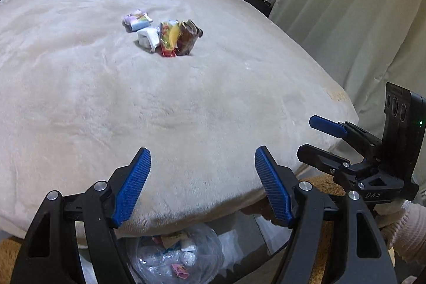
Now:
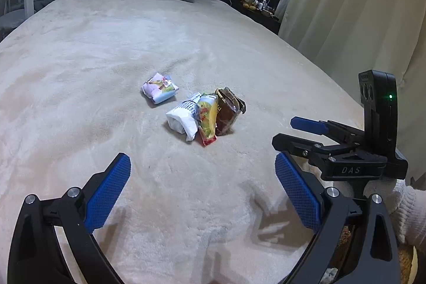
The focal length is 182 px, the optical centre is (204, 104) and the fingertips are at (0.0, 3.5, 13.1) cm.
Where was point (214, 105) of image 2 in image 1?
[176, 27]
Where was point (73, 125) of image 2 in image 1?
[66, 34]
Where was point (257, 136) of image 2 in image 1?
[212, 61]
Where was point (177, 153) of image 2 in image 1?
[140, 56]
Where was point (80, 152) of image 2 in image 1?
[67, 48]
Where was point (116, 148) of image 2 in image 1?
[94, 49]
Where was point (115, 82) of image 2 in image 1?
[103, 13]
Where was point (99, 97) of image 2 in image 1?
[89, 20]
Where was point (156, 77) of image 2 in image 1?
[136, 12]
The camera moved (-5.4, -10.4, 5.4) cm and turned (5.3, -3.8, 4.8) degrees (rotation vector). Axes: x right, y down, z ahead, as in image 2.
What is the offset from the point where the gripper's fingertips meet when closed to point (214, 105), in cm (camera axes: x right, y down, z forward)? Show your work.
Match in image 1: (176, 27)
Lens distortion: too large to triangulate
Depth ≈ 25.3 cm
Right of the camera = (x − centre x) × depth / focal length = (214 − 204) × 25.3 / 182 = 1.4 cm
Down from the camera = (y − centre y) × depth / focal length = (105 − 104) × 25.3 / 182 = 0.1 cm
From the fingertips = (right, down, depth) − fingertips = (1.4, 0.1, 25.3) − (0.0, 3.5, 13.1) = (1.4, -3.4, 12.2) cm
Is that point where the fingertips would close? no
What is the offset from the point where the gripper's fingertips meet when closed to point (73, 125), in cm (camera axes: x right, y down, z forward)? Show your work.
Match in image 1: (66, 34)
Lens distortion: too large to triangulate
Depth ≈ 19.2 cm
Right of the camera ≈ -17.1 cm
Down from the camera ≈ 2.7 cm
From the fingertips = (right, down, depth) − fingertips = (-17.1, 2.7, 19.2) − (0.0, 3.5, 13.1) = (-17.1, -0.8, 6.1) cm
Is that point where the fingertips would close? no
